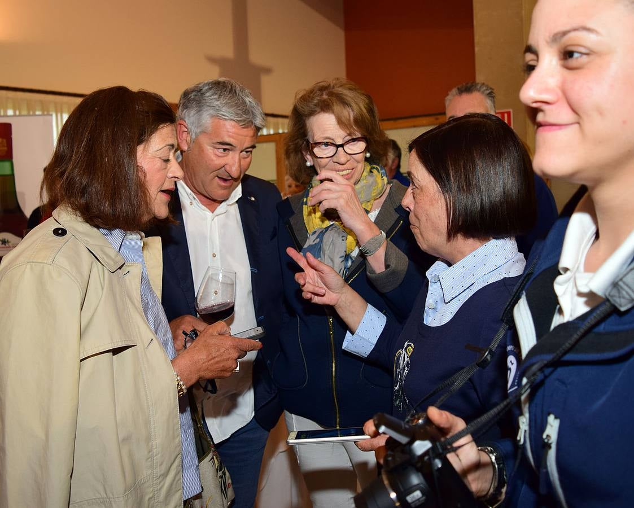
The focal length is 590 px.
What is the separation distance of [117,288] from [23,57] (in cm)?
512

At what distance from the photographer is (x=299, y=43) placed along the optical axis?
385 inches

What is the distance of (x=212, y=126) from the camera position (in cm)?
242

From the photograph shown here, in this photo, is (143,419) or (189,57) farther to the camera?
(189,57)

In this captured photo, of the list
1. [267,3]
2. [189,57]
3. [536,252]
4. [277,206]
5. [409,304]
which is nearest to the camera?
[536,252]

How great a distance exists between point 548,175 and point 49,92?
599cm

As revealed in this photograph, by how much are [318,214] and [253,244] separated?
1.08 ft

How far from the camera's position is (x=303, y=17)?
9.86 metres

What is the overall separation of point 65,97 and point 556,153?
6112mm

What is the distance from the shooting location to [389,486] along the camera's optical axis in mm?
924

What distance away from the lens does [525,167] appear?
1506mm

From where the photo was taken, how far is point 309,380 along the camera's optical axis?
7.05 ft

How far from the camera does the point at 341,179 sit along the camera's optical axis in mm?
2172

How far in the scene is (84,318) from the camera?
4.93 ft

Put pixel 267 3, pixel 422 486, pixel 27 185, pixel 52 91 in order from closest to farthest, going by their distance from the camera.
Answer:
pixel 422 486 < pixel 27 185 < pixel 52 91 < pixel 267 3

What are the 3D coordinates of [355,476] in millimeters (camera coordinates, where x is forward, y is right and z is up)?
(2322, 153, -873)

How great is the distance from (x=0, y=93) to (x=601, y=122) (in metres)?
5.78

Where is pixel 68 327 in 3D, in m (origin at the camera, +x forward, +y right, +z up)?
(1.45, -0.61, -0.18)

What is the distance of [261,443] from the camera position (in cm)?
250

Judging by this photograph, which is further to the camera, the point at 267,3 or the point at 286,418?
the point at 267,3

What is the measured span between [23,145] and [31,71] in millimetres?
2230

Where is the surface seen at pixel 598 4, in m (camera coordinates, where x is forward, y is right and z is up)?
(0.78, 0.37, 0.33)

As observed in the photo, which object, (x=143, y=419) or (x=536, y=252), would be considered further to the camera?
(x=143, y=419)
